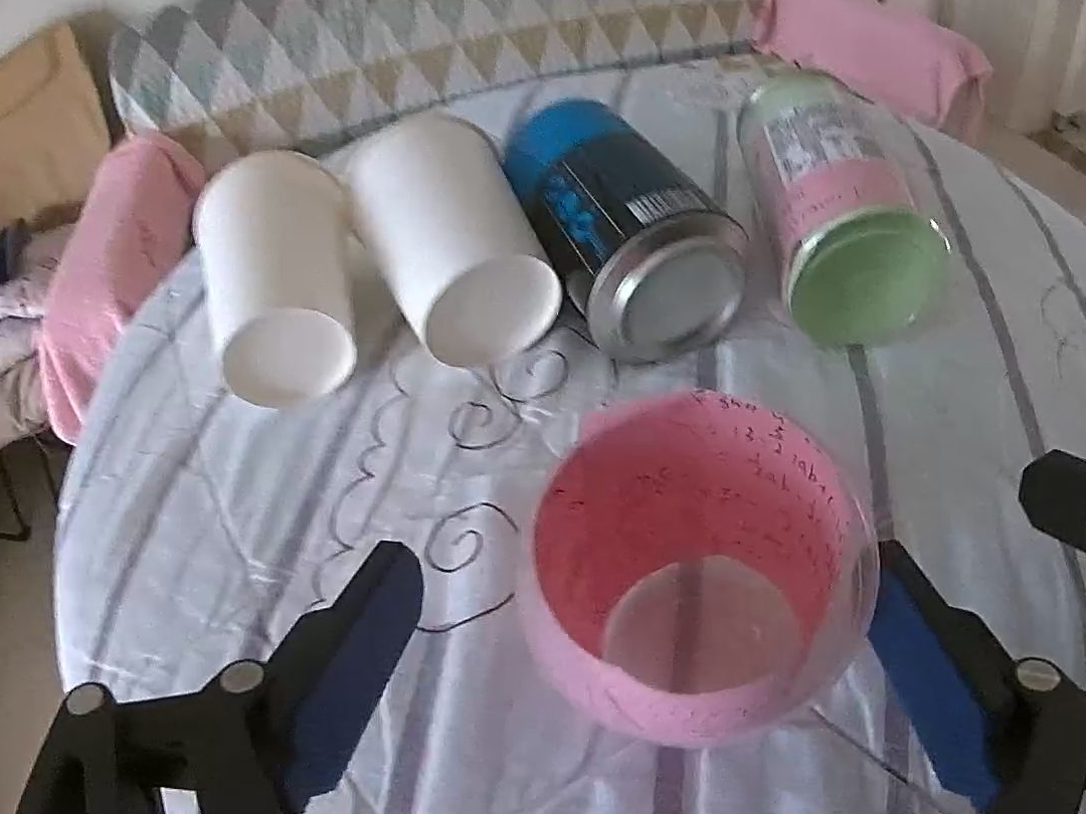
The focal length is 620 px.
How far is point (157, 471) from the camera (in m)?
0.19
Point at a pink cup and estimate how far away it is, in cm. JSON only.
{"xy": [701, 590], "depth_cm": 16.0}
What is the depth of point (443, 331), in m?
0.20
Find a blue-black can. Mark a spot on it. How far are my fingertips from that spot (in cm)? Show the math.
Where the fingertips would meet: at (632, 540), depth ≈ 13.1 cm
Blue-black can: at (640, 245), depth ≈ 18.6 cm
Forward = object depth − fingertip depth = 18.6 − 13.1 = 5.5 cm
Right of the fingertips ≈ 0.2 cm
Down from the fingertips ≈ -7.5 cm
Distance = √(forward² + right² + down²) = √(5.5² + 0.2² + (-7.5)²) = 9.3 cm
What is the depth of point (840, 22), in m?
1.20
